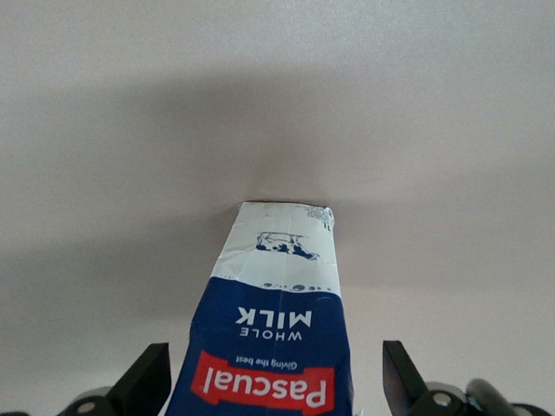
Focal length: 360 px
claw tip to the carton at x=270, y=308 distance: 18 millimeters
